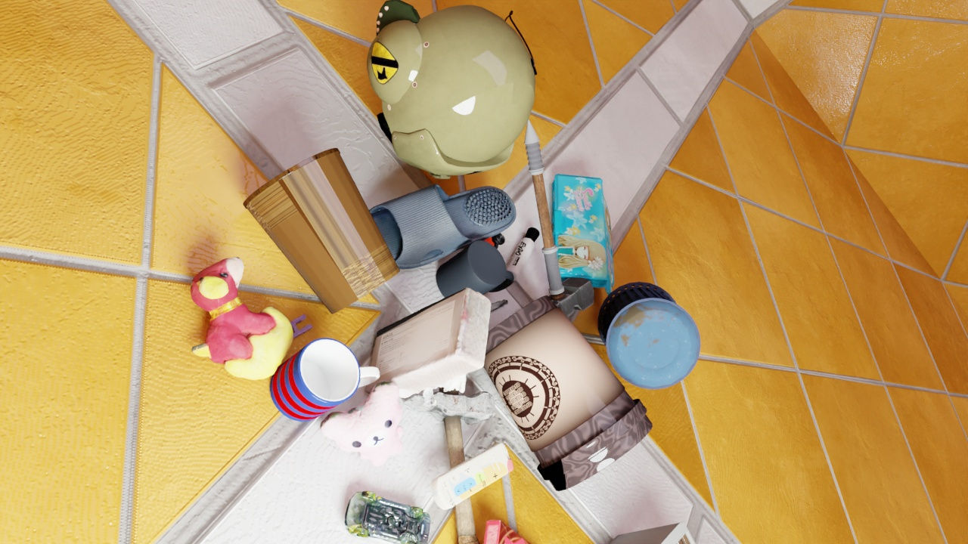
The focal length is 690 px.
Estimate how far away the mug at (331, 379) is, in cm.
79.2
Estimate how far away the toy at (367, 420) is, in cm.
81.2
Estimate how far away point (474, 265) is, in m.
0.98
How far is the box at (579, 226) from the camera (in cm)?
124.8
